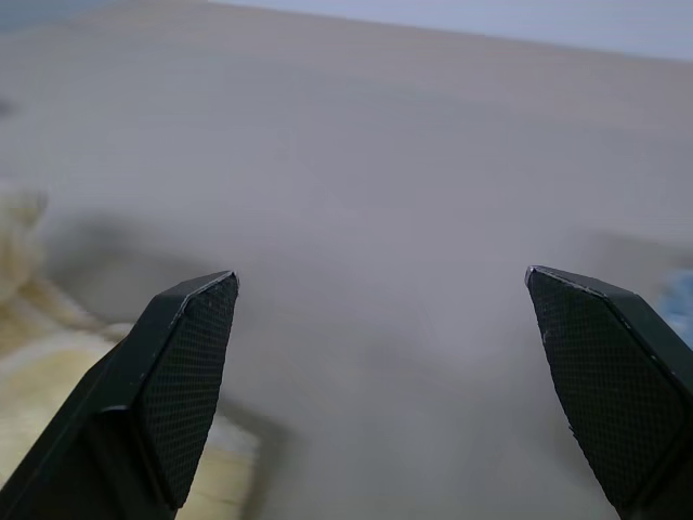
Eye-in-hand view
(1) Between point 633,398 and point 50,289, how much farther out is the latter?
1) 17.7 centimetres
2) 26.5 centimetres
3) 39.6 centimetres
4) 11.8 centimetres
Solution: 1)
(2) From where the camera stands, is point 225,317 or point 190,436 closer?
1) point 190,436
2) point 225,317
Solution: 1)
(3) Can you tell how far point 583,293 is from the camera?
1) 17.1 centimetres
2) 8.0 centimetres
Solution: 2)
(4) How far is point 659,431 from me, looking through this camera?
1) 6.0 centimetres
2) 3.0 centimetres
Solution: 1)
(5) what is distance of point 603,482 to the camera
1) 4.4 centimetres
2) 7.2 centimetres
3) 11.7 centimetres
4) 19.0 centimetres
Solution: 2)
